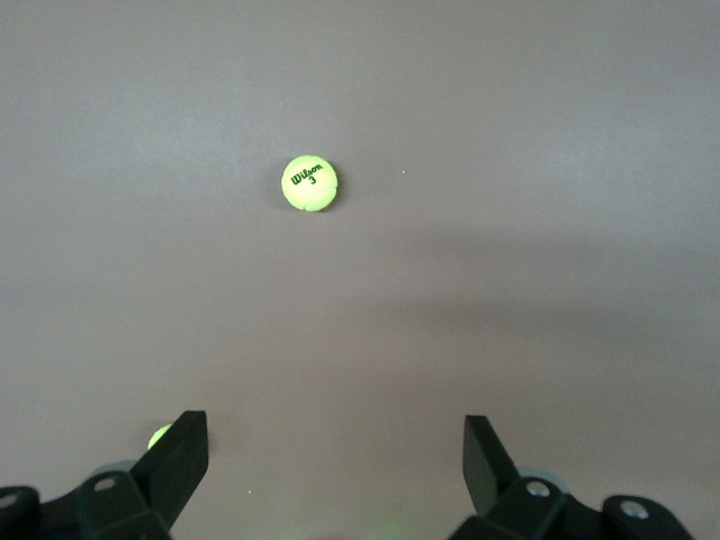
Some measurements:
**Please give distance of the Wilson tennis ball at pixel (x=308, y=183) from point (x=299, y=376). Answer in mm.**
around 281 mm

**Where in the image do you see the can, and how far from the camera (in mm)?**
not found

